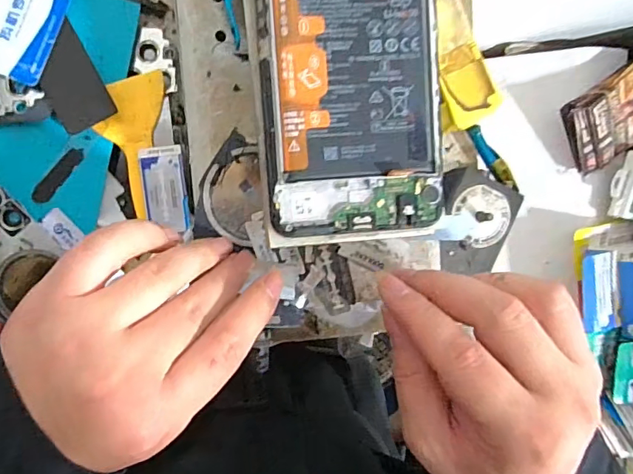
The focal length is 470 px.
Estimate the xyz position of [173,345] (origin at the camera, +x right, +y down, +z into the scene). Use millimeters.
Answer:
(-58, 44, 181)

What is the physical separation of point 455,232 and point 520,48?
704 mm

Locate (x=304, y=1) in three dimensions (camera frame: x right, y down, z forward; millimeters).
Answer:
(-6, -93, 192)

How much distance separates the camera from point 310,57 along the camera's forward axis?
193 millimetres

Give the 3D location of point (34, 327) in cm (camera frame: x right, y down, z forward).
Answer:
(-10.6, 3.4, 16.3)

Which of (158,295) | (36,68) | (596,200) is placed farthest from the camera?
(596,200)

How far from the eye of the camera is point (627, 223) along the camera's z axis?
84.8 cm

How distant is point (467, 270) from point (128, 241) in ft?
0.750

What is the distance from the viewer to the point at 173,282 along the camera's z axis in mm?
193

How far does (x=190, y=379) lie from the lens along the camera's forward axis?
17.7 cm

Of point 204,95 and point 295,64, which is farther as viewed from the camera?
point 204,95

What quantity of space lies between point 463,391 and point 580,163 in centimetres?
73.2

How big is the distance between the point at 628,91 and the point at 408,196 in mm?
763

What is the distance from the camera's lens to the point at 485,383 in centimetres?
19.5

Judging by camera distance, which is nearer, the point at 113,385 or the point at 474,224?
the point at 113,385

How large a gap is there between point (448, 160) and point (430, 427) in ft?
0.668

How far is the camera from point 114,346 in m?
0.166

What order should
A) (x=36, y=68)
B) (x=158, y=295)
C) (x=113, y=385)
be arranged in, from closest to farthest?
(x=113, y=385)
(x=158, y=295)
(x=36, y=68)

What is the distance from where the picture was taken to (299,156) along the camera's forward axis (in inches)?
7.58

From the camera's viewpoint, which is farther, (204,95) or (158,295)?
(204,95)

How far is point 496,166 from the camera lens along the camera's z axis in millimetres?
351

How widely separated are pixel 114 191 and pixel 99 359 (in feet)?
0.549

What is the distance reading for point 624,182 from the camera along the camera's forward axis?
2.663 feet
